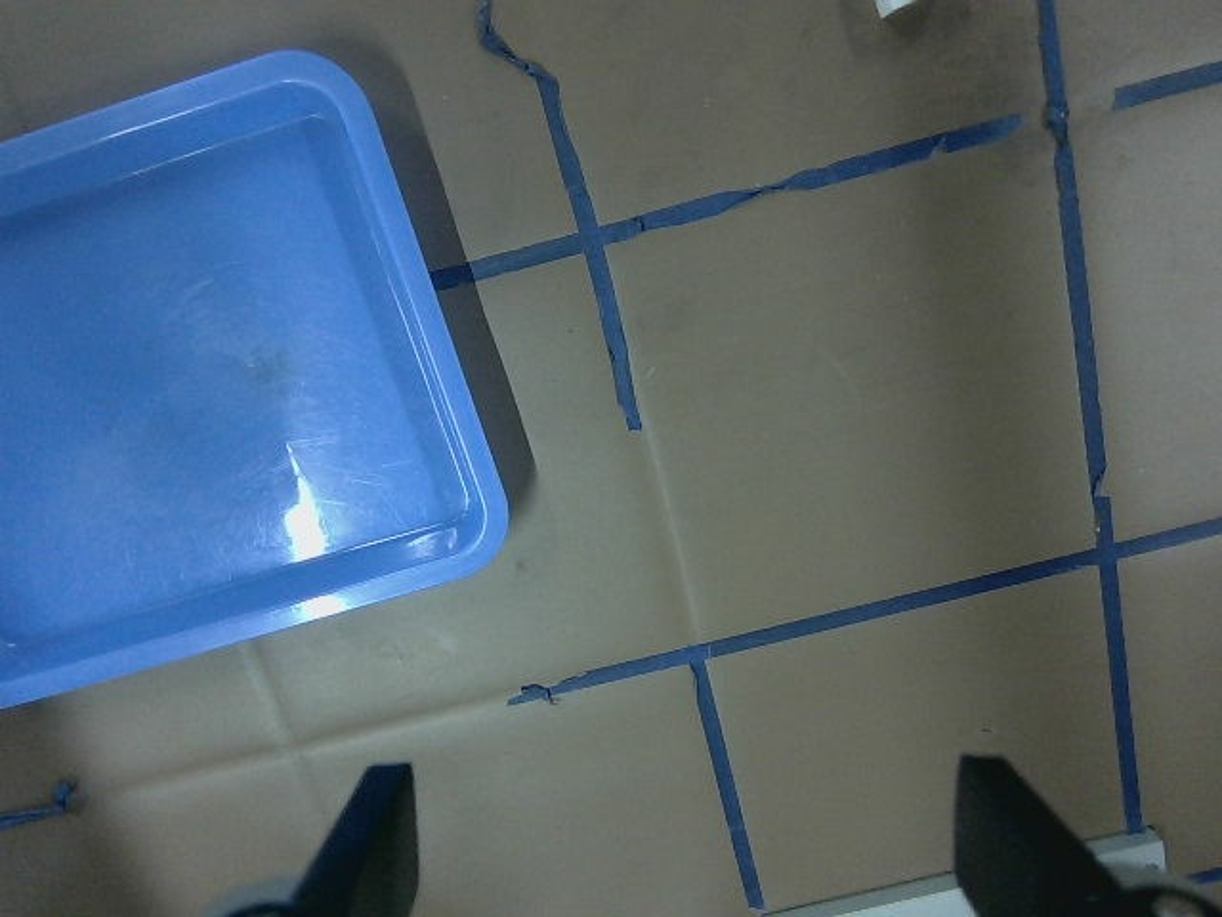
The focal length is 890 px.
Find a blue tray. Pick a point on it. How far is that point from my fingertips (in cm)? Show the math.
Where the fingertips would meet: pixel (680, 778), depth ≈ 16.0 cm
Blue tray: pixel (243, 449), depth ≈ 47.4 cm
Ahead = object depth - fingertip depth = 47.4 - 16.0 = 31.4 cm
Right of the fingertips ≈ -21.0 cm
Down from the fingertips ≈ -6.2 cm
Total distance = √(ahead² + right² + down²) = √(31.4² + (-21.0)² + (-6.2)²) = 38.3 cm
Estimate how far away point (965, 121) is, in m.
0.435
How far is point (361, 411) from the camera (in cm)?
46.9
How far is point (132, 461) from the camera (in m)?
0.475
